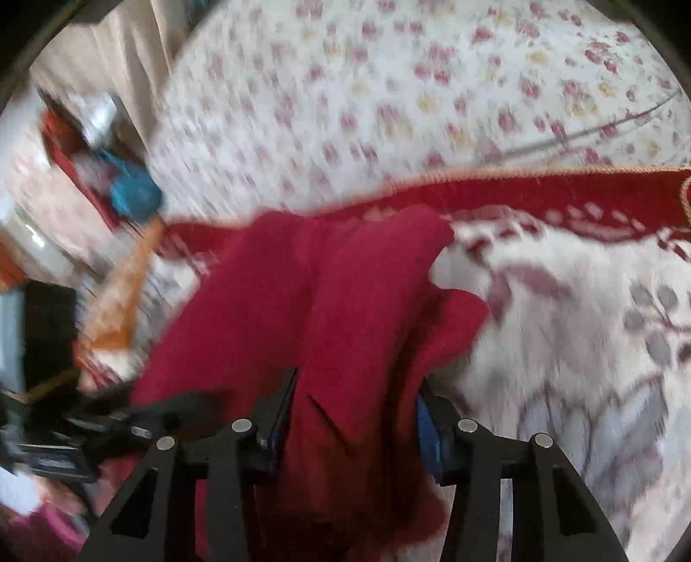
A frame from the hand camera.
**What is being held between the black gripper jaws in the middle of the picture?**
A dark red piece of fabric

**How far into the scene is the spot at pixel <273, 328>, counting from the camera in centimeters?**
14.3

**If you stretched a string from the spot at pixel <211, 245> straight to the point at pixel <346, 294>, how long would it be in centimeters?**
54.1

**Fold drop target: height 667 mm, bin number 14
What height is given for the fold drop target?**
The height given for the fold drop target is 667 mm.

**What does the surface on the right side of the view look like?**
It is covered with a pale fabric that has a leaf and flower pattern and a red border.

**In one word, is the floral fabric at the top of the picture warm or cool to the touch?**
It's impossible to tell from a photo.

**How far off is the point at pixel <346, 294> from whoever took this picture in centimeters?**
12.0

